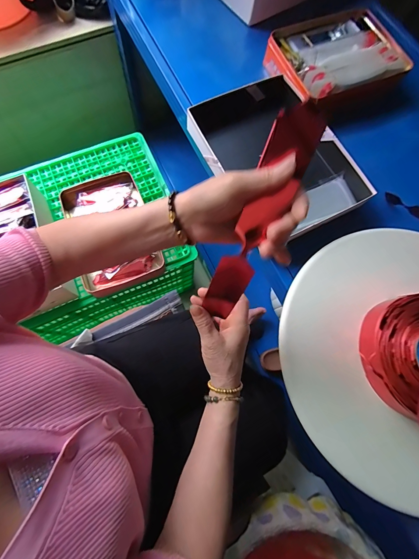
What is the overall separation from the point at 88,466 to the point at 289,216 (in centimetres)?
27.5

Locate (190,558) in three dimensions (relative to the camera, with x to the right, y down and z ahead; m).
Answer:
(-0.021, 0.282, 0.291)

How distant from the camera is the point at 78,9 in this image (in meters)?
0.772

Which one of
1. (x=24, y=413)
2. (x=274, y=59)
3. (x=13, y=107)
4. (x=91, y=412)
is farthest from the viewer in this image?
(x=13, y=107)

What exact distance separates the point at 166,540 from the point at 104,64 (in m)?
1.274

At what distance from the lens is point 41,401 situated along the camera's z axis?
22.9cm

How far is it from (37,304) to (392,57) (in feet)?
2.540

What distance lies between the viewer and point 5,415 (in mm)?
201

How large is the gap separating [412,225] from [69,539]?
62.9 centimetres

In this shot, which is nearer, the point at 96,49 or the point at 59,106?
the point at 96,49

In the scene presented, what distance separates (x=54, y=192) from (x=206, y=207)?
696mm

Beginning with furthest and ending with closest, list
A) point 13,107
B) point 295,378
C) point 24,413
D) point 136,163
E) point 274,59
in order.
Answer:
point 13,107 → point 136,163 → point 274,59 → point 295,378 → point 24,413

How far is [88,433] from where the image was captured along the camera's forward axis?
0.795 feet

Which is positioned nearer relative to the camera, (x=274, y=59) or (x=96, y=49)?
(x=274, y=59)

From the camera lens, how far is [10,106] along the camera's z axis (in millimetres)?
953

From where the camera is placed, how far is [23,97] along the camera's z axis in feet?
3.049

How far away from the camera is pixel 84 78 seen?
0.953 metres

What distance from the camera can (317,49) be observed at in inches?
21.65

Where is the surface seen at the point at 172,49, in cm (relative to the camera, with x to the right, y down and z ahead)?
(-12.0, -73.4, 81.0)

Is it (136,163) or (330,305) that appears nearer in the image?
(330,305)

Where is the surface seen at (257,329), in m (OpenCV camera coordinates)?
(0.163, 0.170, 0.978)

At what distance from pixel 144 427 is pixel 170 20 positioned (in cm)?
102.2

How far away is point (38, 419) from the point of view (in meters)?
0.218
